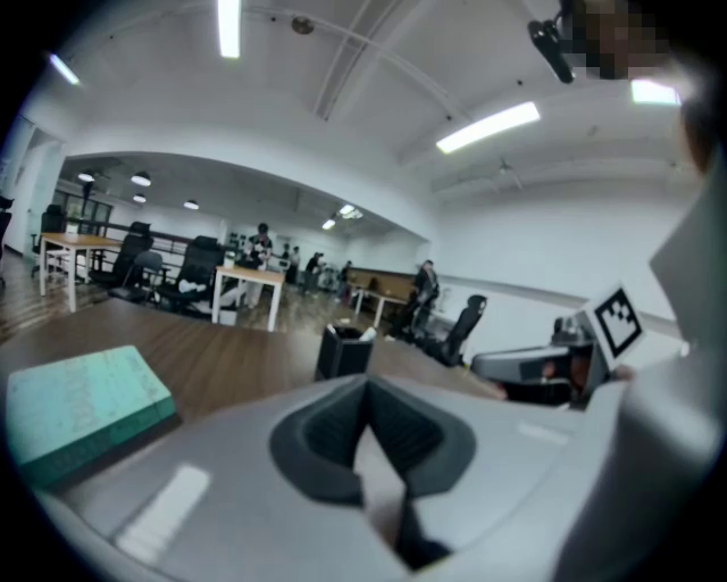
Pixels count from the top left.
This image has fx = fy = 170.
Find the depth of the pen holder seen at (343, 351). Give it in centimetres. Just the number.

33

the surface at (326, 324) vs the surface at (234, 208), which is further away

surface at (234, 208)

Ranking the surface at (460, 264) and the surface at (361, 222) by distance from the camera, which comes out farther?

surface at (361, 222)

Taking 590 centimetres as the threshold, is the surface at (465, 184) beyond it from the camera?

no

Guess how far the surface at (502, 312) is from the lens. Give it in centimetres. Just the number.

226

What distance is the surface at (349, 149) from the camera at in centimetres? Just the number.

229

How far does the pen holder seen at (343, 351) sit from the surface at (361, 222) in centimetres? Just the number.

621

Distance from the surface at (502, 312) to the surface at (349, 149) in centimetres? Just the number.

356

